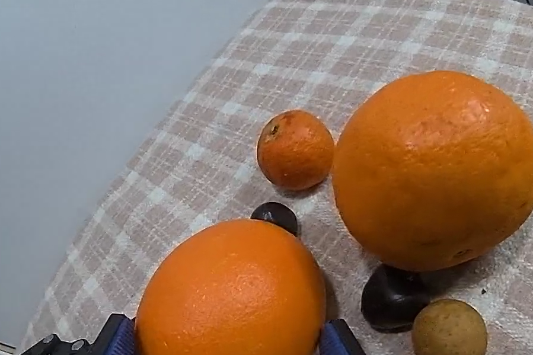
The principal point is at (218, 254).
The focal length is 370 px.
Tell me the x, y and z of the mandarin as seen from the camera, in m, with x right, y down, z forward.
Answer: (0.032, -0.037, 0.159)
